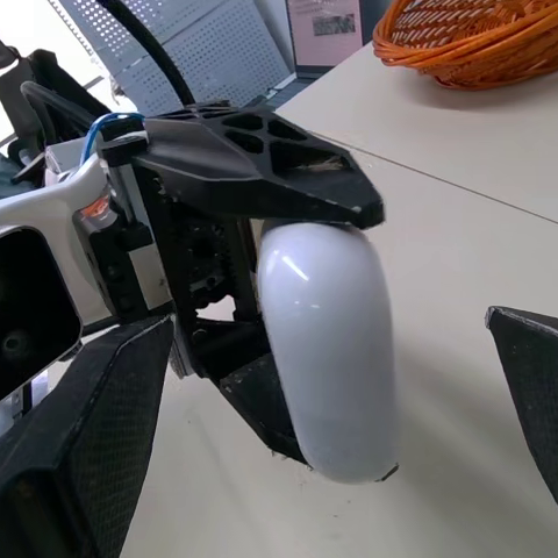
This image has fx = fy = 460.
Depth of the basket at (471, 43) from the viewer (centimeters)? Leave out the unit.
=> 35.2
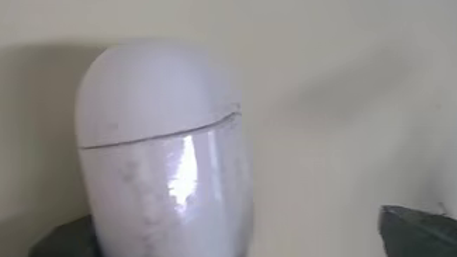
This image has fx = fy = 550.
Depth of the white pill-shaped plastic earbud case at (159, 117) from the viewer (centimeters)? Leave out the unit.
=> 7.7
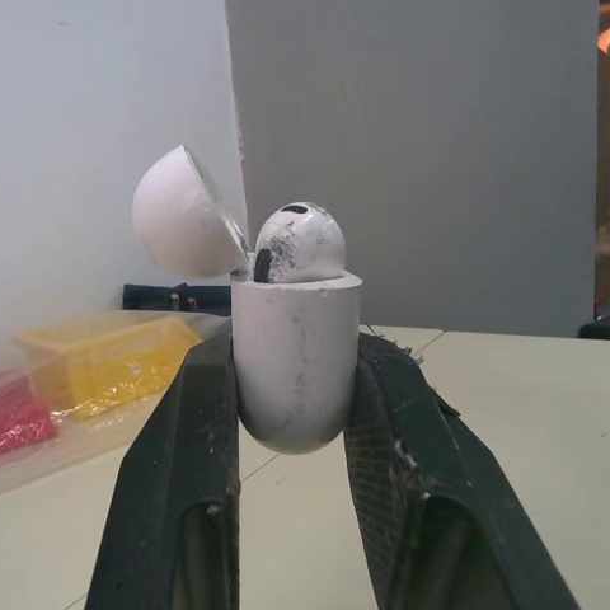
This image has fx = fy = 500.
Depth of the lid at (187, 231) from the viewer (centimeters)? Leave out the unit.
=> 7.6
